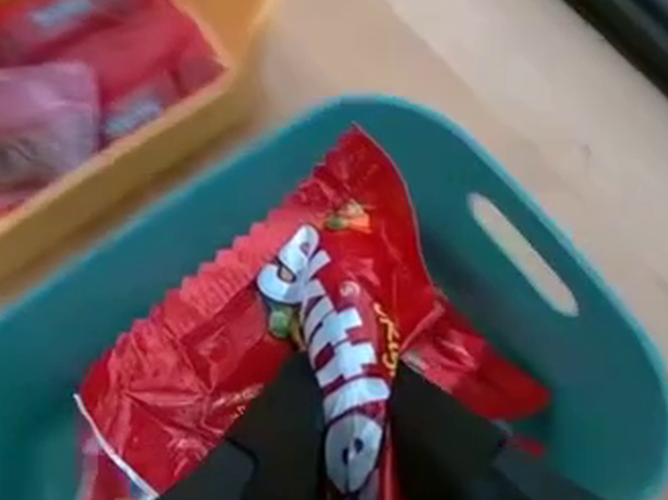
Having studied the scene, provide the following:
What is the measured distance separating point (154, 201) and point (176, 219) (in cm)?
7.9

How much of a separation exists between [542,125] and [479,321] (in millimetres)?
101

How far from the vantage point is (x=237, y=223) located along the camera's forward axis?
224 millimetres

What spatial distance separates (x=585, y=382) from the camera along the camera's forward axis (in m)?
0.212

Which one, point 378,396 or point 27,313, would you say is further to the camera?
point 27,313

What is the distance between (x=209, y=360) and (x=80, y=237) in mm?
183

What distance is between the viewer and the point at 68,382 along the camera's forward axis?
229 millimetres

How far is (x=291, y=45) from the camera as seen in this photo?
1.009 feet

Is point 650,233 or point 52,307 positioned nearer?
point 52,307

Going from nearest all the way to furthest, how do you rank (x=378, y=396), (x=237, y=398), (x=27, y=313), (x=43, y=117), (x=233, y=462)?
(x=233, y=462), (x=378, y=396), (x=237, y=398), (x=27, y=313), (x=43, y=117)

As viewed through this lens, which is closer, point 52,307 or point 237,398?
point 237,398

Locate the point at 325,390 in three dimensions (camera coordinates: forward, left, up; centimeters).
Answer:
(8.8, 0.1, -1.9)

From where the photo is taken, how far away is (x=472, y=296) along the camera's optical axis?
24.4 centimetres

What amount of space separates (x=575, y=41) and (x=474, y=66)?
0.153 ft

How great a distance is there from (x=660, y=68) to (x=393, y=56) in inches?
4.51

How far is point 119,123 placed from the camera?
0.913 ft

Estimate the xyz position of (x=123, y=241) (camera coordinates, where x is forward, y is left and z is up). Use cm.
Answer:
(19.4, 6.3, 0.2)

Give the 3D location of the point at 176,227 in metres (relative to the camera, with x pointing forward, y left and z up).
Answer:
(0.206, 0.050, 0.007)

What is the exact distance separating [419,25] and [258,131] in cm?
9.1

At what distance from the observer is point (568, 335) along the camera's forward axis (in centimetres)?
21.3

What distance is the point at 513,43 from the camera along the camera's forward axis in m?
0.309

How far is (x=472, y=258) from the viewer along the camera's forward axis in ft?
0.769

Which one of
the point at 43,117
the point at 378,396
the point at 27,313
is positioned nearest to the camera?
the point at 378,396
